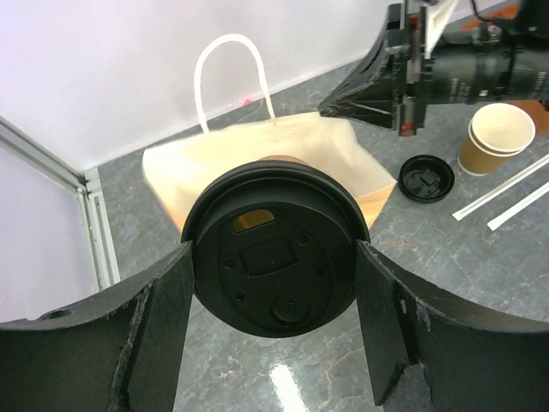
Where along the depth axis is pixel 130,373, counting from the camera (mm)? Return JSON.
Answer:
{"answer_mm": 82}
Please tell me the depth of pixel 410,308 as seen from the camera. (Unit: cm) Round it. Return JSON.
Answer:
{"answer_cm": 9}
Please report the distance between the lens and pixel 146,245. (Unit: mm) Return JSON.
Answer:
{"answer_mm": 622}
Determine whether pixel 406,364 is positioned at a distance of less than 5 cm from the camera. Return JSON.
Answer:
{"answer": false}
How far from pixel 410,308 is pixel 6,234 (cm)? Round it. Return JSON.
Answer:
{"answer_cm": 60}
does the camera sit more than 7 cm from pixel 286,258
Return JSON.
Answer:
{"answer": true}
